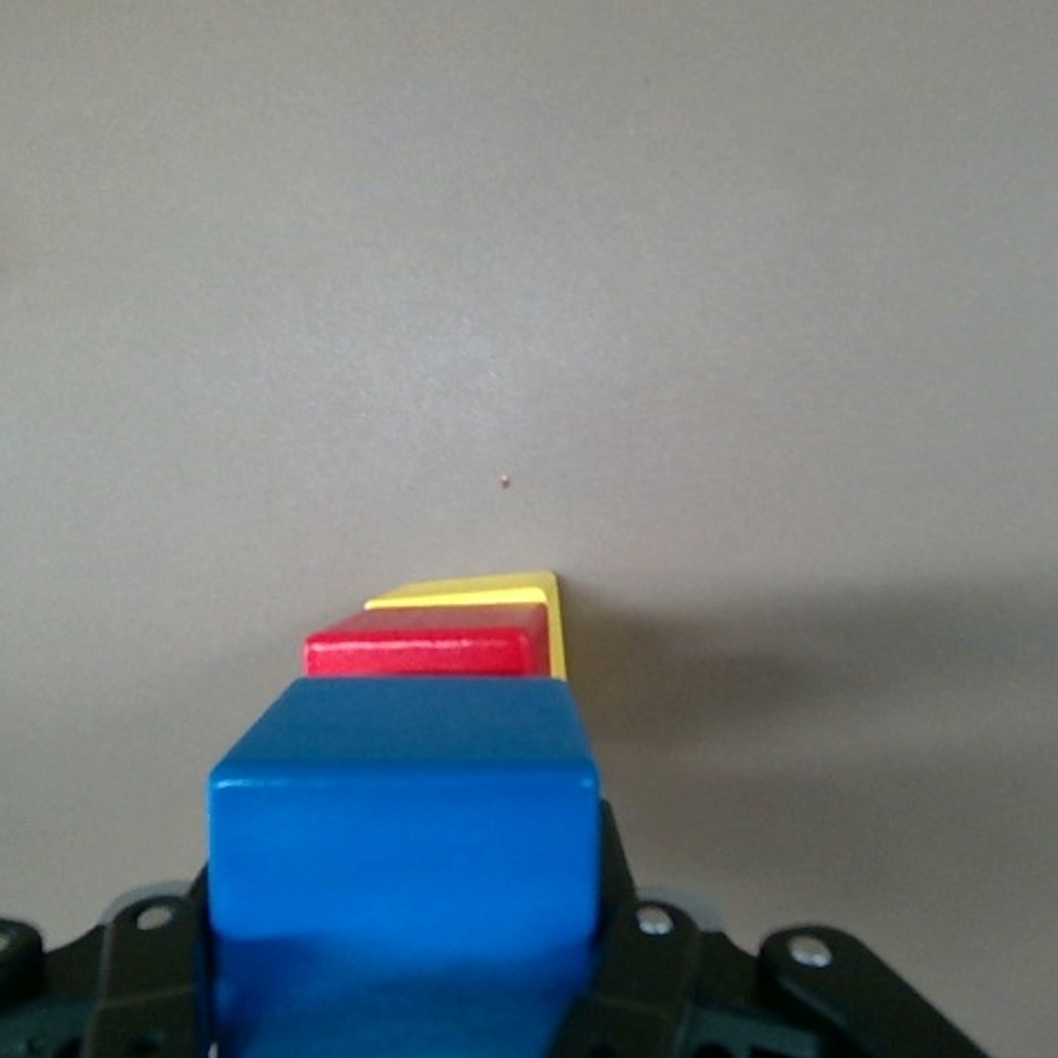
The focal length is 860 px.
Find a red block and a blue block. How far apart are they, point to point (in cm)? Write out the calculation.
Red block: pixel (443, 640), depth ≈ 16.5 cm
Blue block: pixel (403, 824), depth ≈ 10.6 cm
Offset across the image ≈ 1.6 cm
Depth offset = 16.5 - 10.6 = 5.9 cm
Total distance = sqrt(offset across the image^2 + depth offset^2) = sqrt(1.6^2 + 5.9^2) = 6.1 cm
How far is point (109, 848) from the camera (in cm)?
30.1
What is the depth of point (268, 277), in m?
0.28
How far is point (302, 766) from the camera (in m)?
0.11
